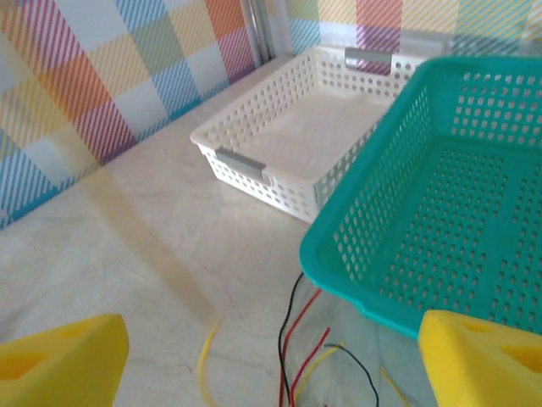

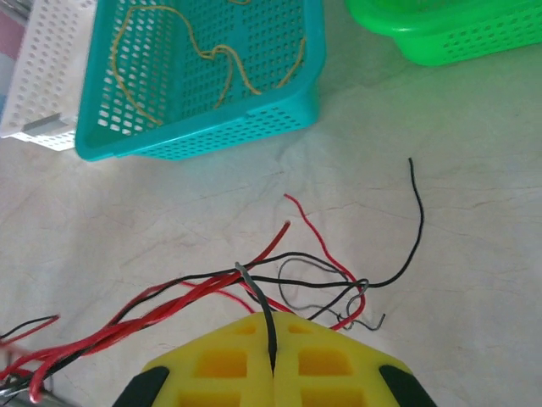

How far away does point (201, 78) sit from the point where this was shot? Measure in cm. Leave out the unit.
42.4
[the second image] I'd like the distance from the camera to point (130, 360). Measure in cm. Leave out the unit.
36.3
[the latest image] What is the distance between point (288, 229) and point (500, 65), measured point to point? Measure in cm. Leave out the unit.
22.5
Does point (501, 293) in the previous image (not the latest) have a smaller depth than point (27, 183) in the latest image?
Yes.
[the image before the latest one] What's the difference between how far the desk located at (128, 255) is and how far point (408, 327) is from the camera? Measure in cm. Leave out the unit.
23.7
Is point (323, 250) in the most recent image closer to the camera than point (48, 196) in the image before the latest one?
Yes.
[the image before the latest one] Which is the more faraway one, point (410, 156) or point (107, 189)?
point (107, 189)
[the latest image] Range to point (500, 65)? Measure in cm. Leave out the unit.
27.1
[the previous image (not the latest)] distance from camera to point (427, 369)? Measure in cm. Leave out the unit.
9.1
